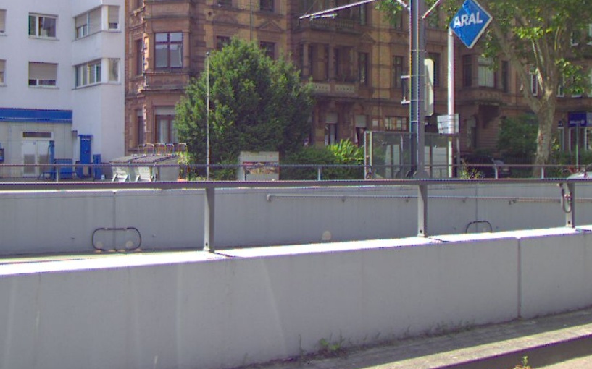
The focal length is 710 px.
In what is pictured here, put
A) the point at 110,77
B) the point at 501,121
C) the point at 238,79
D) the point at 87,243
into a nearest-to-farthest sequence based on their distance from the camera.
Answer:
the point at 87,243 < the point at 238,79 < the point at 110,77 < the point at 501,121

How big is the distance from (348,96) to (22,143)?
19.1 metres

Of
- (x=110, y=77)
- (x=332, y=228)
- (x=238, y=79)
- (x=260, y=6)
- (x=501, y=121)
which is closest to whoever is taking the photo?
(x=332, y=228)

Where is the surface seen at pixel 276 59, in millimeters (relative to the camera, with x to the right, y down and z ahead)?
(-980, -5591, 33164)

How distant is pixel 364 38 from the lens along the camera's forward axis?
44.2 m

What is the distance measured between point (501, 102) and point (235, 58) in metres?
27.2

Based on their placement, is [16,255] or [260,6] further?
[260,6]

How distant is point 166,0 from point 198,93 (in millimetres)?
7046

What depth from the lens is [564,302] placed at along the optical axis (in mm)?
6897

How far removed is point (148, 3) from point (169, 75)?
3720 millimetres

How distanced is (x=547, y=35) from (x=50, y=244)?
31.2 metres

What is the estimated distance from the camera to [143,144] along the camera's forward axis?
3281cm

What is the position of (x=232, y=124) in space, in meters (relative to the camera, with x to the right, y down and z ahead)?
(-2.81, -2.52, 31.05)

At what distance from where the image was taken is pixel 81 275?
444 inches

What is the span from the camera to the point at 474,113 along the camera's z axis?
5093cm

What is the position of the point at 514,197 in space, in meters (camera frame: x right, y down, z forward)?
(5.67, 0.30, 20.14)

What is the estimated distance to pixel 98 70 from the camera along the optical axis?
125 ft

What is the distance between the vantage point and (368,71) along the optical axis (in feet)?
146

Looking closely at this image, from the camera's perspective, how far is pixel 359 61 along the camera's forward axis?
45.0 metres

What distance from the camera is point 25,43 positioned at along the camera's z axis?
129 ft

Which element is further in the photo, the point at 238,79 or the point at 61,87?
the point at 61,87

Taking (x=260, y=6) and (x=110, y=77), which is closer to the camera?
(x=110, y=77)

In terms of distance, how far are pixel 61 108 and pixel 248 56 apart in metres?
15.2
